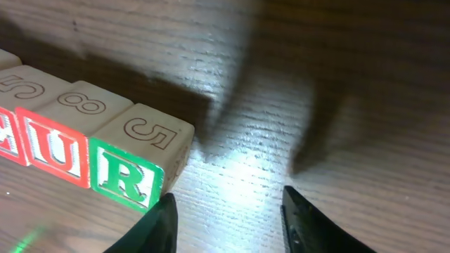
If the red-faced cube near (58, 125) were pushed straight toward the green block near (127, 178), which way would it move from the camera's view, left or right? right
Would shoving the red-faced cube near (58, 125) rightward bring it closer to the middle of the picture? yes
